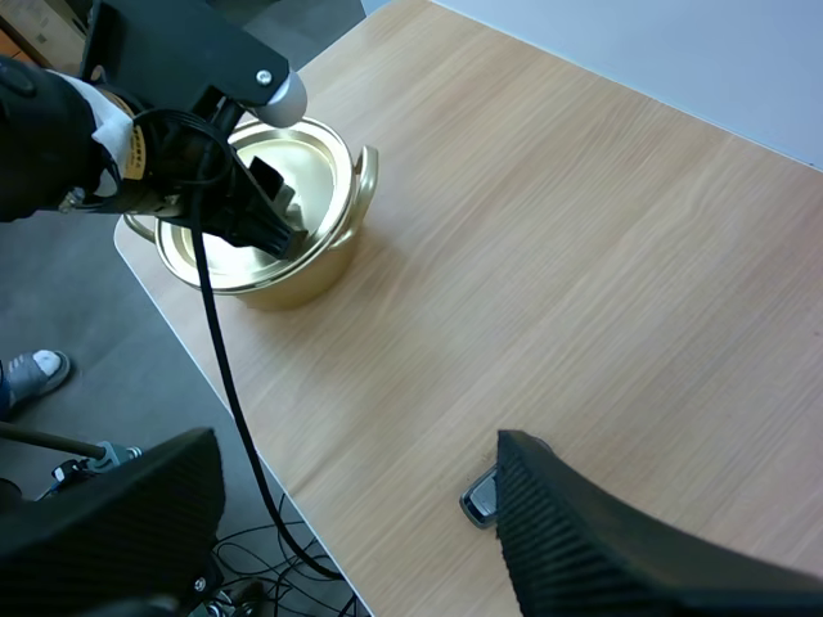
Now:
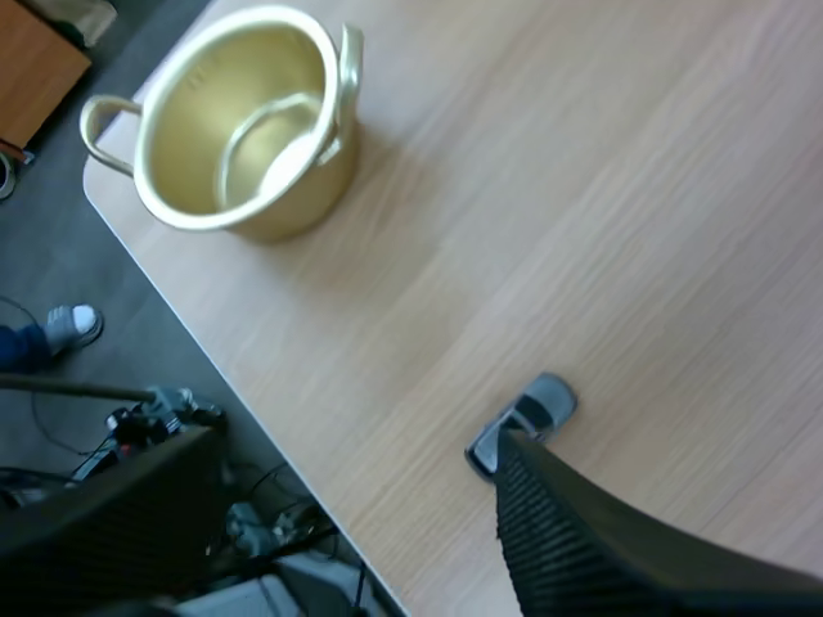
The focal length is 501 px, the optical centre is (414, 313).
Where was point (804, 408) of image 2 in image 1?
[733, 475]
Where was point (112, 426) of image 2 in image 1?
[59, 478]
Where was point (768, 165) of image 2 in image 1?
[704, 285]
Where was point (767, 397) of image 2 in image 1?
[705, 466]
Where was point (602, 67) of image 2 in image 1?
[581, 197]
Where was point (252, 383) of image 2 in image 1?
[264, 430]
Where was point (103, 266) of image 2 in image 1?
[69, 315]
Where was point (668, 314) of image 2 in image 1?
[629, 394]
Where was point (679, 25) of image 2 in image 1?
[639, 174]
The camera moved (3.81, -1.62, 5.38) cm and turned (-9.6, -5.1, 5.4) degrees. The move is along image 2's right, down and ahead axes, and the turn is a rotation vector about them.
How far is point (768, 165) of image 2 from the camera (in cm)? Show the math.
Match in image 1: (704, 285)
Lens distortion: small
Corrected for the turn = (704, 285) rotated by (9.6, 5.1, -5.4) degrees = (768, 163)
Parallax in y = 163 - 165 = -2 px, too small to triangulate
Depth ≈ 26.6 cm
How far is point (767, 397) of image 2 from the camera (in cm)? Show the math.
Match in image 1: (705, 466)
Lens distortion: small
Corrected for the turn = (705, 466) rotated by (9.6, 5.1, -5.4) degrees = (767, 354)
Parallax in y = 354 - 397 = -43 px
Pixels from centre = 354 - 313 = 41 px
Depth = (focal length × move down - pixels from centre × move ahead) / parallax = (501 × (-1.62) - 41 × 5.38) / (-43) = (-811.62 - 220.58) / (-43) = -1032.2 / (-43) = 24.0 cm
